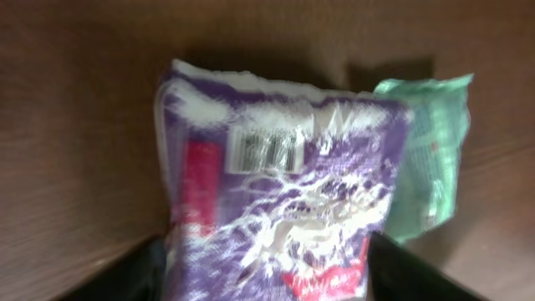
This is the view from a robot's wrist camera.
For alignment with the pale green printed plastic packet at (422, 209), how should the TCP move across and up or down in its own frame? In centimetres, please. 10.8 centimeters to the right and 4.7 centimeters down
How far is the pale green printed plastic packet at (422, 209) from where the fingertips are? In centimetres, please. ~14.2 centimeters
